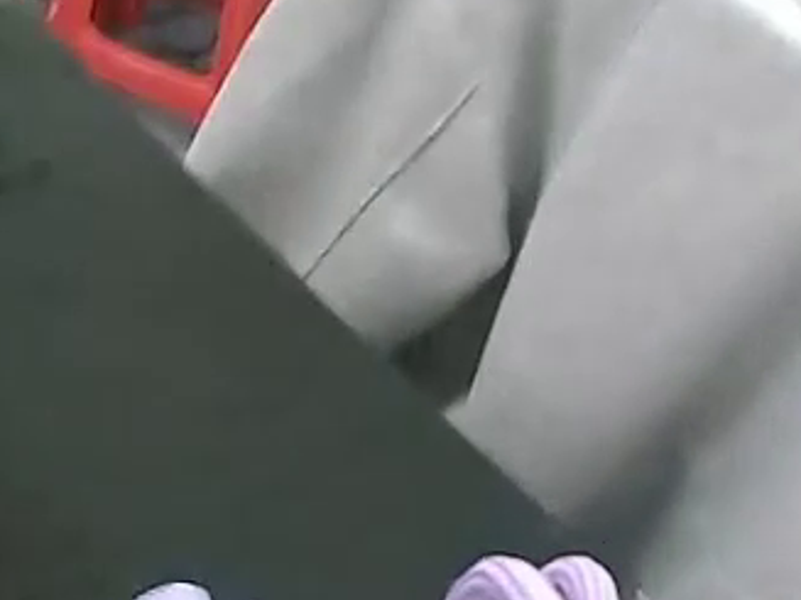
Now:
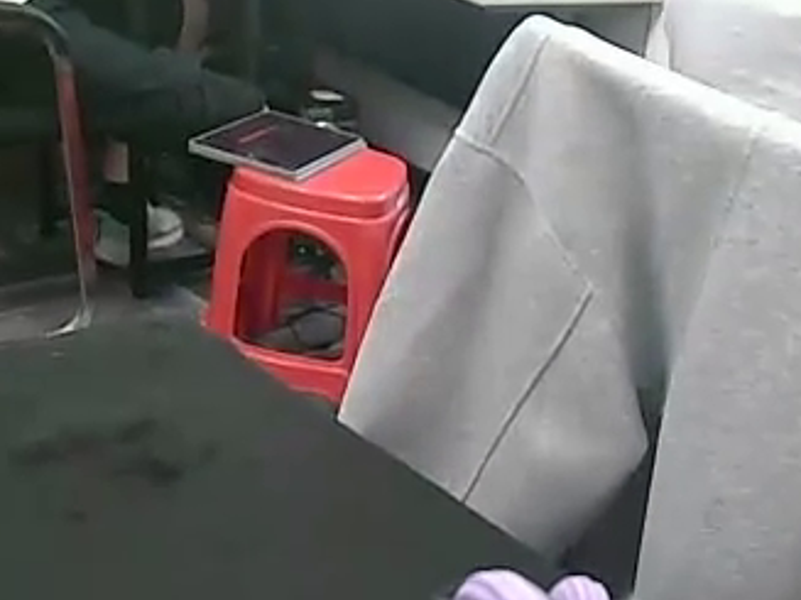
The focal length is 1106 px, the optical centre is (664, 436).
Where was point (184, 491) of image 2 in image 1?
[3, 204]
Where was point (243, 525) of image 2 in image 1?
[64, 254]
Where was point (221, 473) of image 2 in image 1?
[47, 193]
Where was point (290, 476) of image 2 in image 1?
[123, 210]
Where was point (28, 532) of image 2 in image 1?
out of view
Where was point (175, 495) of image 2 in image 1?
out of view
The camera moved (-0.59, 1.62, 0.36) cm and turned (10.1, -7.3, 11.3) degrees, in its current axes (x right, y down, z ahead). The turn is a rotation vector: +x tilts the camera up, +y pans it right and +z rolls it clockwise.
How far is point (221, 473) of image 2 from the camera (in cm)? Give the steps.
Same point in image 1: (47, 193)
Lens distortion: small
Corrected for the turn = (47, 193) rotated by (-10.1, 7.3, -11.3) degrees = (212, 502)
Parallax in y = 502 - 473 = 29 px
Pixels from centre = 502 - 436 = 66 px
Depth = (focal length * move down - pixels from centre * move ahead) / parallax = (1106 * 1.62 - 66 * 0.36) / 29 = (1791.72 - 23.76) / 29 = 1767.96 / 29 = 61.0 cm
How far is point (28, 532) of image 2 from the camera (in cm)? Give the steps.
Same point in image 1: out of view, so can't triangulate
Estimated depth ≈ 53.4 cm
